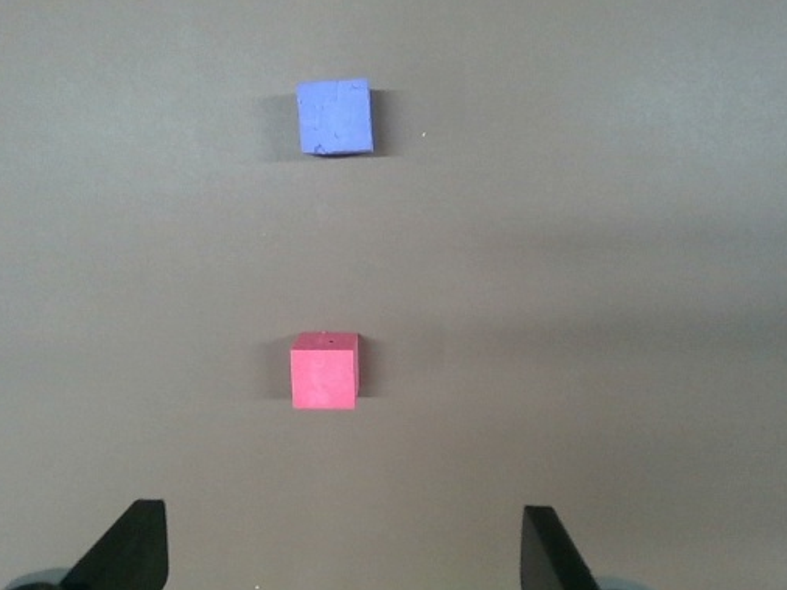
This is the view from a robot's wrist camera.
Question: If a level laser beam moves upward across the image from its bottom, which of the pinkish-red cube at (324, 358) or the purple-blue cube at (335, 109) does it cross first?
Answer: The pinkish-red cube

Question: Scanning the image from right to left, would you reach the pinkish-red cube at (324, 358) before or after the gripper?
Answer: After

